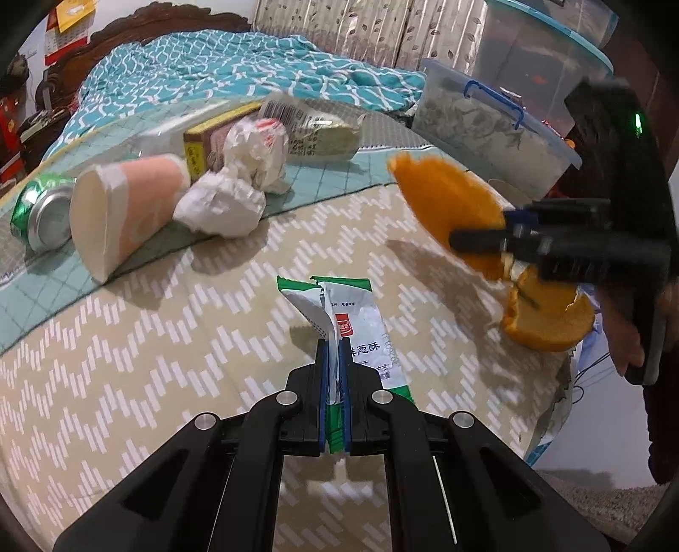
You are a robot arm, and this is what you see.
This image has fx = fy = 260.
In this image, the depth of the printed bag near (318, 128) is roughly 236 millimetres.
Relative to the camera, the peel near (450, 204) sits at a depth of 148 millimetres.
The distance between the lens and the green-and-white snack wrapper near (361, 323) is 144 millimetres.
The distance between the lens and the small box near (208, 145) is 181 millimetres.
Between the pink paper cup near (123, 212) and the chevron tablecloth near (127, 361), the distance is 83 millimetres.
